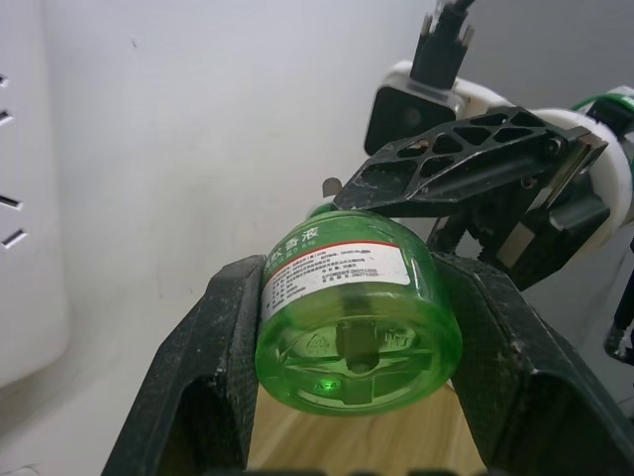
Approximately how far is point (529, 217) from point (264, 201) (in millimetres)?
251

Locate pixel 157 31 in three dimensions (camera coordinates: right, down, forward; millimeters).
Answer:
(-86, -113, 217)

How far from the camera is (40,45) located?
0.521 feet

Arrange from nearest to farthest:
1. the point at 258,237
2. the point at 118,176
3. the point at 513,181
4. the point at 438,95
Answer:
the point at 513,181 → the point at 438,95 → the point at 118,176 → the point at 258,237

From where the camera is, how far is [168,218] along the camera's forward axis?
25.2 cm

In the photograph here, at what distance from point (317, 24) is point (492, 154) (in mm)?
315

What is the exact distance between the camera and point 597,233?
5.21 inches

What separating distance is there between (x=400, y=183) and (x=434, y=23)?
86 mm

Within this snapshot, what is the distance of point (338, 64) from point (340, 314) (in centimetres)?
40.1

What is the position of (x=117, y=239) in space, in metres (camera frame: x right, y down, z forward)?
(-0.110, 0.004, 0.220)

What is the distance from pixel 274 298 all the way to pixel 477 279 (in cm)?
3.9

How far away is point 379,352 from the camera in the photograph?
0.245 ft

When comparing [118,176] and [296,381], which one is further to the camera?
[118,176]

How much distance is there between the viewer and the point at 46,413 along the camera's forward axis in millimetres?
204

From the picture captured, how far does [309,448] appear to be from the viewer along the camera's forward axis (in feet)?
1.101

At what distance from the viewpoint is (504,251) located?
134 mm

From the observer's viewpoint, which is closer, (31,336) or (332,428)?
(31,336)

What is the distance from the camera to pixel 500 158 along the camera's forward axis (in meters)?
0.109

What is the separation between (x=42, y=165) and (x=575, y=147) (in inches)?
8.05

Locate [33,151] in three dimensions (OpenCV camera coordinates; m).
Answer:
(-0.118, -0.035, 0.165)

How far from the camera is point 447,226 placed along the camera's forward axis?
0.139 metres

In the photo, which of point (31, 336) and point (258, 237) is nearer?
point (31, 336)

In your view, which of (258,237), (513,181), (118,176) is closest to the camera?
(513,181)
